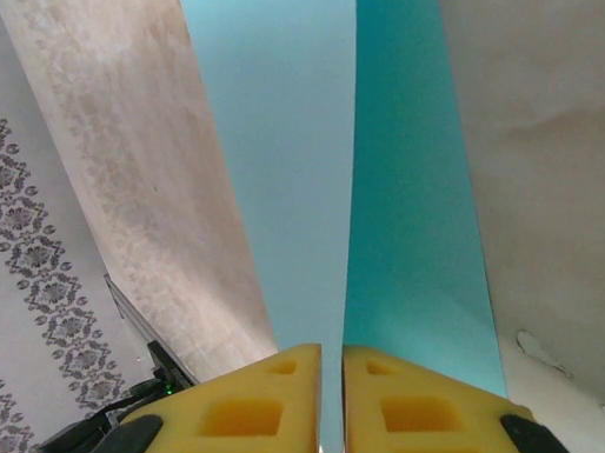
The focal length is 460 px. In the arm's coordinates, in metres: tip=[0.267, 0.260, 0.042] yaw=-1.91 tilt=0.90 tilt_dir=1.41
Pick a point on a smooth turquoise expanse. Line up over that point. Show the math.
Smooth turquoise expanse: at (417, 295)
Spot straight below the gripper: (432, 296)
Error right in the picture: about -0.004 m
Error up in the picture: about -0.004 m
Picture right, in the arm's axes = (cos(yaw), sin(yaw)) = (cos(-1.91), sin(-1.91)) = (-0.333, -0.943)
Picture up, in the arm's axes = (-sin(yaw), cos(yaw)) = (0.943, -0.333)
Move = error right * picture right + error up * picture up = -0.004 * (-0.333, -0.943) + (-0.004) * (0.943, -0.333) = (-0.002, 0.005) m
New position = tip + move = (0.267, 0.260) + (-0.002, 0.005) = (0.265, 0.265) m
Distance to move = sqrt((-0.002)^2 + 0.005^2) = 0.005 m
Lined up to begin with (within 0.02 m)? 0.005 < 0.02, so yes
